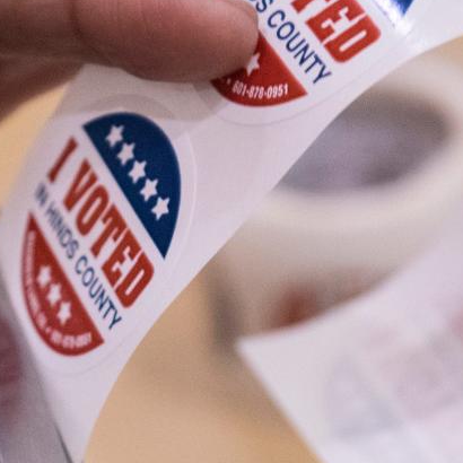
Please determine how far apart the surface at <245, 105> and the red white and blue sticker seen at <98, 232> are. Measured in 3D, the distance from the surface at <245, 105> to the red white and blue sticker seen at <98, 232> is 4.2 centimeters.
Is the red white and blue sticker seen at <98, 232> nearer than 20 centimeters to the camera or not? no
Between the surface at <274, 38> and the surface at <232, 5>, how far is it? The distance of the surface at <232, 5> from the surface at <274, 38> is about 1.0 centimeters.
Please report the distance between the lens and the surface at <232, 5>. The camera sees the surface at <232, 5> at a depth of 39.1 centimeters.
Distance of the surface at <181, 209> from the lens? The surface at <181, 209> appears at a camera distance of 39.7 centimeters.
